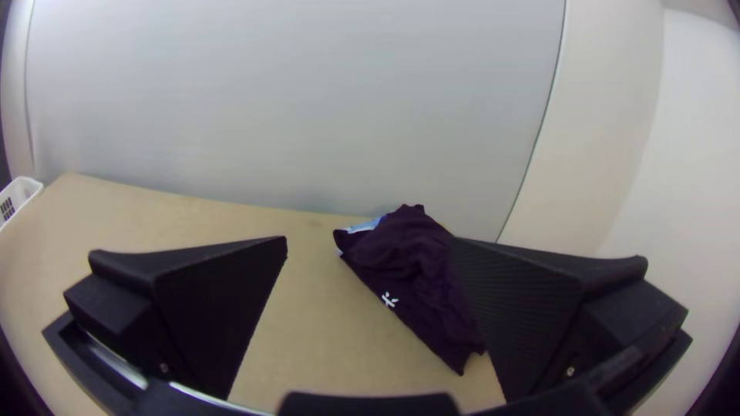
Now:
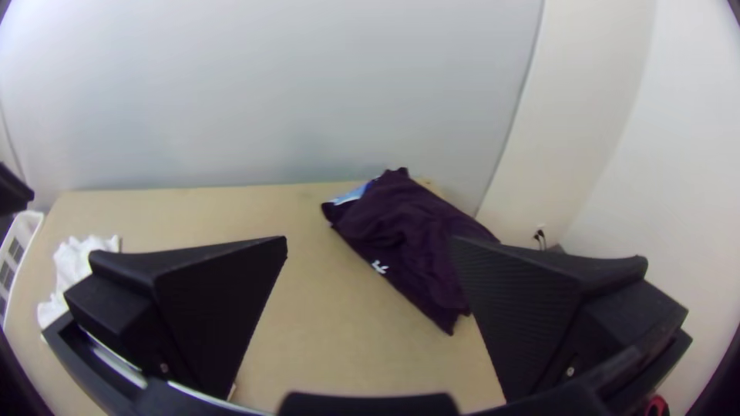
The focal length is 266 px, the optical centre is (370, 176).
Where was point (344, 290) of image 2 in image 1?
[348, 320]
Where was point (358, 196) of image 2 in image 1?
[373, 227]
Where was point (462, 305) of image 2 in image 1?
[477, 339]
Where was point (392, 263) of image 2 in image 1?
[403, 296]
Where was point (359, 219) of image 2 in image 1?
[373, 247]
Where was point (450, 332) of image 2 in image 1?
[461, 372]
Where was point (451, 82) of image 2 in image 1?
[470, 127]
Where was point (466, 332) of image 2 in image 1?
[479, 372]
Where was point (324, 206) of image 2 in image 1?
[336, 232]
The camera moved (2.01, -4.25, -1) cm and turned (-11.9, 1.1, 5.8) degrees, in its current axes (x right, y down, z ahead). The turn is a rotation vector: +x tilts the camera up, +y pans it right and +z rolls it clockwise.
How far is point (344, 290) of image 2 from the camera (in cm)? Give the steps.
Match in image 1: (348, 320)
Lens distortion: too large to triangulate
Depth by eye ≈ 38.8 cm
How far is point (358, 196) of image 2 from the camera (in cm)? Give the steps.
Match in image 1: (373, 227)
Lens distortion: small
Corrected for the turn = (373, 227) rotated by (11.9, -1.1, -5.8) degrees = (370, 171)
Disparity in y = 171 − 196 = -25 px
Pixels from centre = 171 − 176 = -5 px
Depth = (focal length × move down − pixels from centre × move ahead) ÷ disparity = (266 × (-4.25) − (-5) × (-1)) ÷ (-25) = (-1130.5 − 5) ÷ (-25) = -1135.5 ÷ (-25) = 45.4 cm
